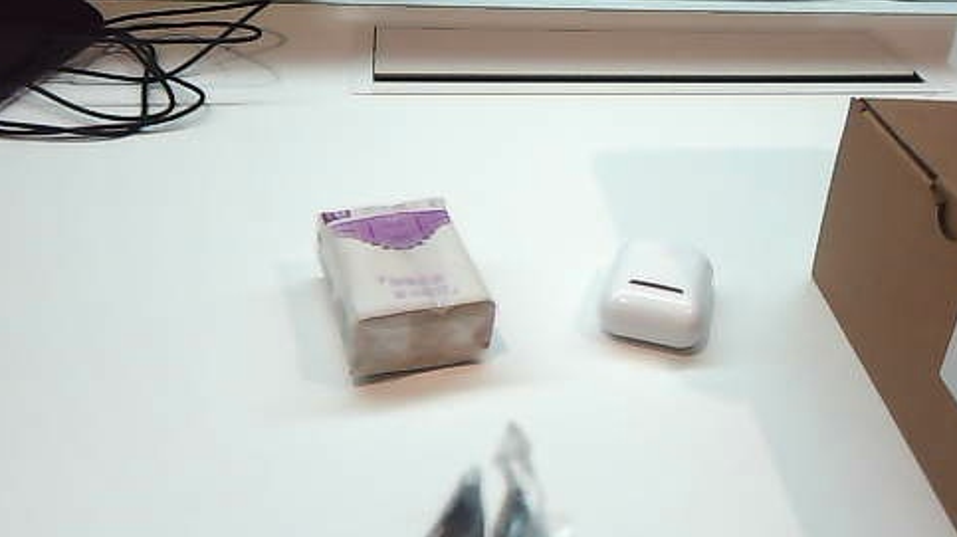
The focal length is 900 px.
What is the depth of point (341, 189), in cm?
44.0
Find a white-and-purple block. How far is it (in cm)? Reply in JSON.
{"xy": [403, 284], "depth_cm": 33.5}
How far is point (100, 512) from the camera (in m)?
0.270
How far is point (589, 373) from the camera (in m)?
0.341
